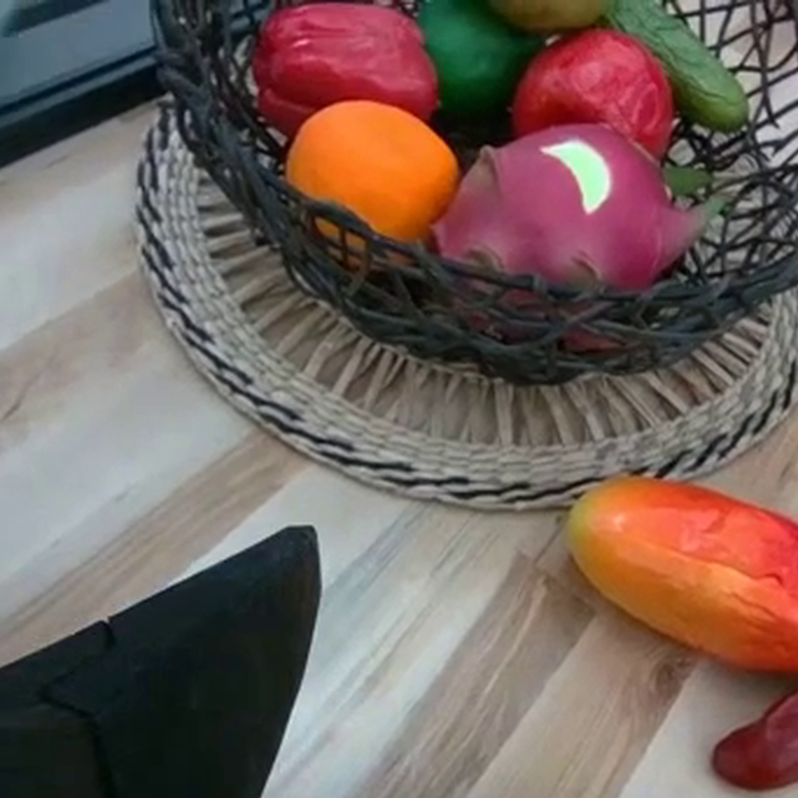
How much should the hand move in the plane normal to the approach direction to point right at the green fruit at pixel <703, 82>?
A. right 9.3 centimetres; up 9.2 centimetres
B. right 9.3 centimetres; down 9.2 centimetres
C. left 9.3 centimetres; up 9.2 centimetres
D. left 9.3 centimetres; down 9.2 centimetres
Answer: A.
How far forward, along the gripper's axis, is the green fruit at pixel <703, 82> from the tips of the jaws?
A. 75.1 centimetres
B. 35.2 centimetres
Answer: B.
